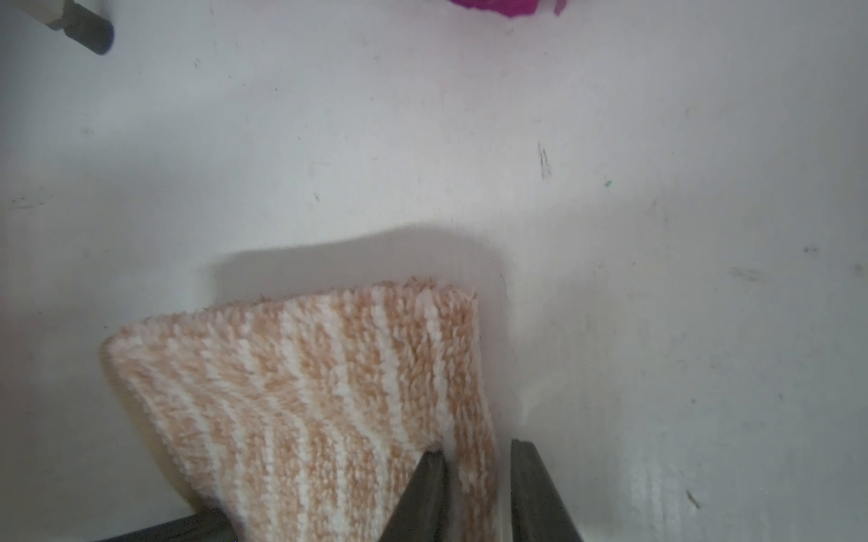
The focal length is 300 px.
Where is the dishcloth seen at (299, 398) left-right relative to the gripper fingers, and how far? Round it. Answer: Left: 0.05 m.
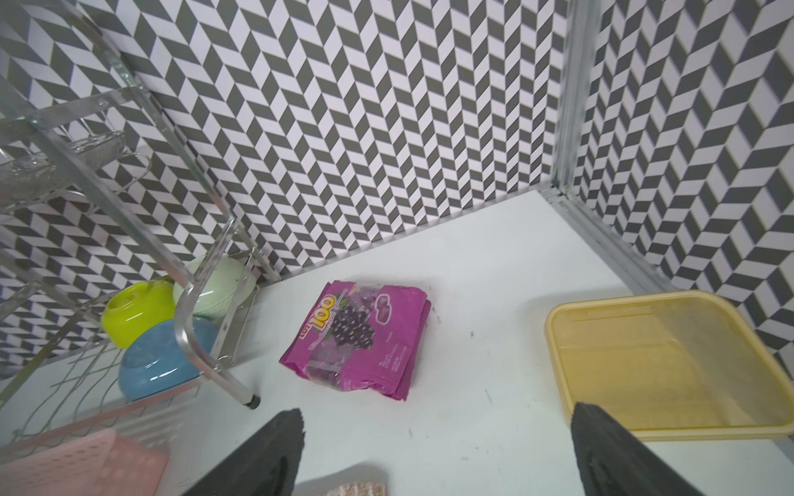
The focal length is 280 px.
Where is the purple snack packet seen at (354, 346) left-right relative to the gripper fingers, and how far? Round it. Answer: Left: 0.08 m.
